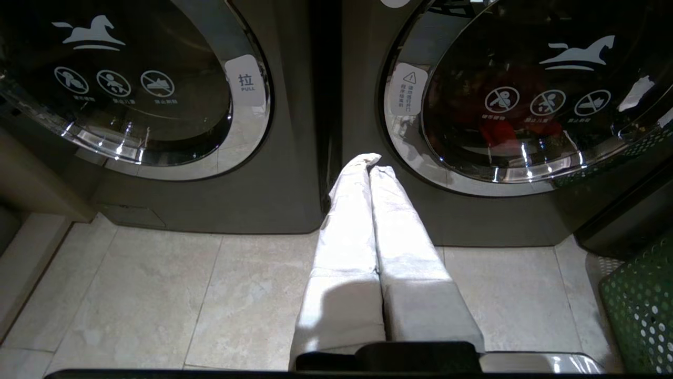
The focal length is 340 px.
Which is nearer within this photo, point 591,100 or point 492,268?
point 591,100

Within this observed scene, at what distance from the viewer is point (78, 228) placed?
43.83 inches

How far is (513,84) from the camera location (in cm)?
55.7

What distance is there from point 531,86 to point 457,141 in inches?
6.39

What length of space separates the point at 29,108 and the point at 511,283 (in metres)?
1.216

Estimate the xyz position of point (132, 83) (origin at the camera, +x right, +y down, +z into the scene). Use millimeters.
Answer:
(-354, -189, 599)

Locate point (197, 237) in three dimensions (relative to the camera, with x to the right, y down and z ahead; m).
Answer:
(-0.438, 0.142, 1.091)

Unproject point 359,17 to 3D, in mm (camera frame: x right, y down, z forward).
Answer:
(33, -247, 487)

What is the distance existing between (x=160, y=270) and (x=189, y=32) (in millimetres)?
765

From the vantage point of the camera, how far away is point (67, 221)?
3.579 ft

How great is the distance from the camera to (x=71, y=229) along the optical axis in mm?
1110

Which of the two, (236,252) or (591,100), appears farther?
(236,252)

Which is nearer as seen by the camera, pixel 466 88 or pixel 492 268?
pixel 466 88

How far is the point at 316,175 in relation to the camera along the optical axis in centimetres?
85.7

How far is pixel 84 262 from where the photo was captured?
3.436 ft

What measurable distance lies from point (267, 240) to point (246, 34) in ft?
2.270

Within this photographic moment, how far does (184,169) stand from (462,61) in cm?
61.1

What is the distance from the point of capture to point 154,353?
90.6 cm

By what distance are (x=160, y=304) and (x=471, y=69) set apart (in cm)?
97.9

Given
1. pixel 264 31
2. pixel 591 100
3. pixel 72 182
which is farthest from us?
pixel 72 182

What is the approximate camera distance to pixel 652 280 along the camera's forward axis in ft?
2.538

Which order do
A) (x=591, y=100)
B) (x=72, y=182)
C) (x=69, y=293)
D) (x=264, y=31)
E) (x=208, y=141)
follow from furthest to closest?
(x=69, y=293) > (x=72, y=182) > (x=208, y=141) > (x=591, y=100) > (x=264, y=31)

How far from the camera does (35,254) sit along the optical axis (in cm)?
101.1
